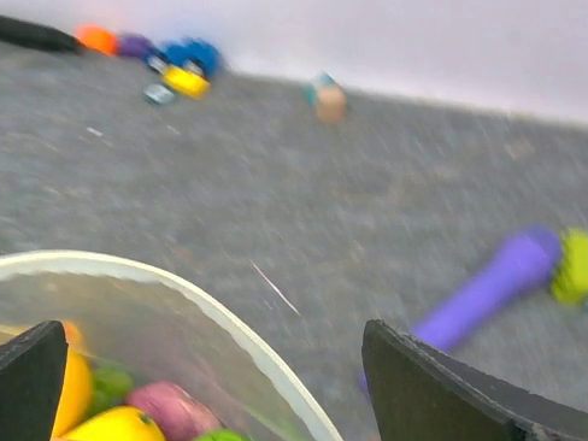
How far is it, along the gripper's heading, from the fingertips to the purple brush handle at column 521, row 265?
8.4 in.
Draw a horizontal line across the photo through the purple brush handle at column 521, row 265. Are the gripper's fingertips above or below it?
Below.
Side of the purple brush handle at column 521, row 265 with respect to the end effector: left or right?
right
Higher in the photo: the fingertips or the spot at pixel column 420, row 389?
The fingertips.
